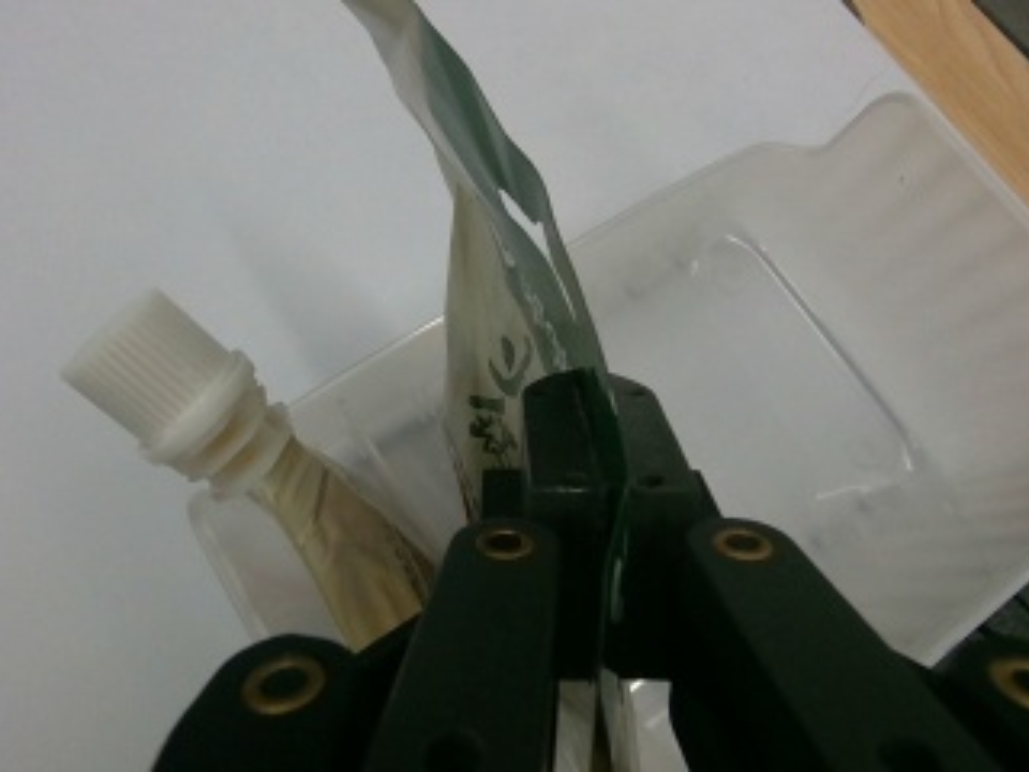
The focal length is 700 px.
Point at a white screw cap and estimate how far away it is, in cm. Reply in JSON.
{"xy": [175, 387], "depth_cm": 8.4}
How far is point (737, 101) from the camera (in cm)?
31.5
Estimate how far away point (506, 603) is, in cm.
6.3
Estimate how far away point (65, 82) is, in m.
0.288
